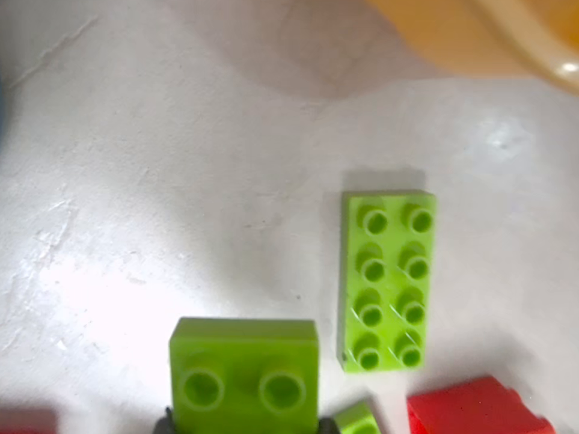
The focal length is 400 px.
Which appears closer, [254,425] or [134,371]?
[254,425]

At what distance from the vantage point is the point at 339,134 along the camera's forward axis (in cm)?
15.0

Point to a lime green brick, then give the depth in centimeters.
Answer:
(243,365), 8.1 centimeters

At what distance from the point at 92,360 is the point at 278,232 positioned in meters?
0.084

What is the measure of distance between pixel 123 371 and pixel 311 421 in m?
0.098

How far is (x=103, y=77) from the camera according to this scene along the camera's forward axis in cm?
13.2

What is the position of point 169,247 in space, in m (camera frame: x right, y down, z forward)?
(-0.045, 0.011, 0.146)

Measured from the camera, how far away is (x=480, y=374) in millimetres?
181

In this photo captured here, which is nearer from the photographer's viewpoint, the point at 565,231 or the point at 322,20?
the point at 322,20

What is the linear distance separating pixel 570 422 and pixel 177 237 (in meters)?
0.194

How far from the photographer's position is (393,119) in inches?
6.01

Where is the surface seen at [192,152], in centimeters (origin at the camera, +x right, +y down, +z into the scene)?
(-3.5, -2.1, 14.1)

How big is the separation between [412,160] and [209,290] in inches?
3.55

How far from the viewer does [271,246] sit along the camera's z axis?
153mm

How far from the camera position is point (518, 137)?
0.533ft

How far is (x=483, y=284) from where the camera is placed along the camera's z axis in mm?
173

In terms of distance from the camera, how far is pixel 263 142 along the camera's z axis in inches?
5.72
